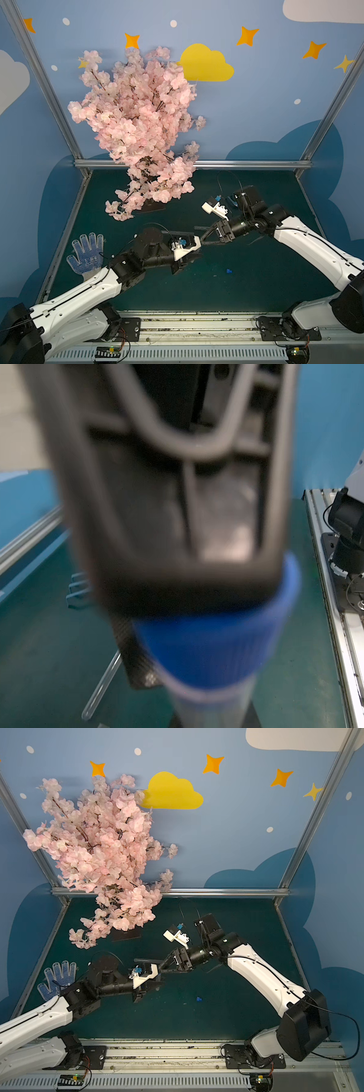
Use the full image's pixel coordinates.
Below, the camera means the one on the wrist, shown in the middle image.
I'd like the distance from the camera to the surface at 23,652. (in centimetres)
Roughly 40.1 cm.
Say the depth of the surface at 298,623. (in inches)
Roughly 12.1 in.
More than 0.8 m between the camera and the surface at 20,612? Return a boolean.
False
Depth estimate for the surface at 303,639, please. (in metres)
Roughly 0.287 m.
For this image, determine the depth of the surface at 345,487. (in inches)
Roughly 11.4 in.
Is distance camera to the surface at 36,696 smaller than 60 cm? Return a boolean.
True
